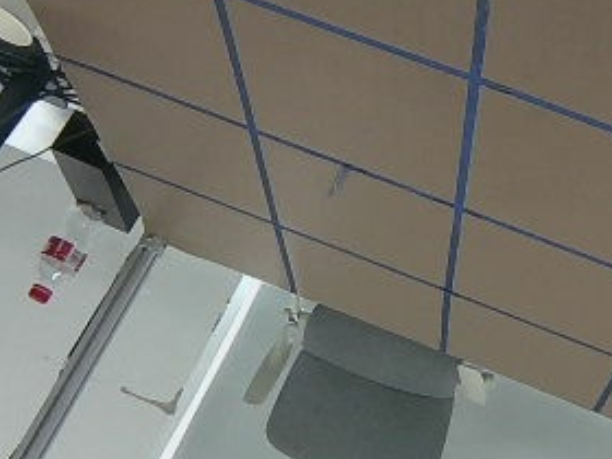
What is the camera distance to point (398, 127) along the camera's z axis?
3.184 feet

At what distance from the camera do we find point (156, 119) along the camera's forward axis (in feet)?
3.95

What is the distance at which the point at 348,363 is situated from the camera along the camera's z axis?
2.46 m

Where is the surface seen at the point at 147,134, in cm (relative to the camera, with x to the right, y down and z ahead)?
(-18.6, -11.3, 125.3)

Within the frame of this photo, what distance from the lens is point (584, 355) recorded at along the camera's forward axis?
1268 mm

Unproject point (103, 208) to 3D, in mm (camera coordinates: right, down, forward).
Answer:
(-305, -31, 1619)

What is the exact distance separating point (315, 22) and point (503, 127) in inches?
7.32

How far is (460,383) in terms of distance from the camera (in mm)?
2426

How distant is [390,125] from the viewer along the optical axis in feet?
3.21

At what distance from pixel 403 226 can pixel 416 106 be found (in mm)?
261

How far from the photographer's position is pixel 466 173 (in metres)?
0.99

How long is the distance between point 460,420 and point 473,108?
1683 mm

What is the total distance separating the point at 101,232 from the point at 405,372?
97.9 centimetres

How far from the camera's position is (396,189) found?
109.0 centimetres

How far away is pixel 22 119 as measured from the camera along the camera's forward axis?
142.6 centimetres

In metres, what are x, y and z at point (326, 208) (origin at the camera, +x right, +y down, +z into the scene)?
(0.025, -0.025, 1.218)
